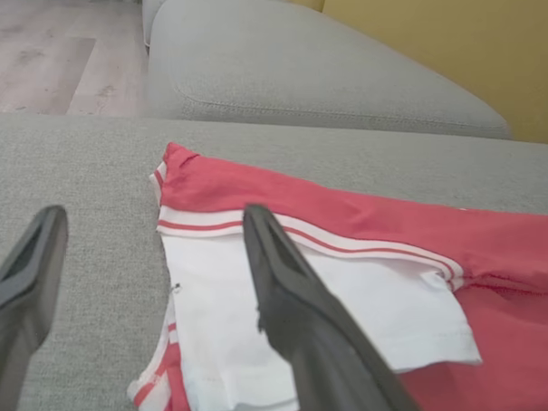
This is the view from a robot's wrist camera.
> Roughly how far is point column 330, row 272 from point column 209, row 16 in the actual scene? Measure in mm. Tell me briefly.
Somewhere around 939 mm.
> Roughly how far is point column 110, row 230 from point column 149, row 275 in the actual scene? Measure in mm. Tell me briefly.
Somewhere around 45 mm.
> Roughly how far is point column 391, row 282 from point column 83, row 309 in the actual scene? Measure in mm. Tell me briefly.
Somewhere around 147 mm.
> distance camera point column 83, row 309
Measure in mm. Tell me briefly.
Roughly 200 mm from the viewpoint.
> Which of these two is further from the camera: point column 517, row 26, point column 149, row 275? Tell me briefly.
Looks like point column 517, row 26.
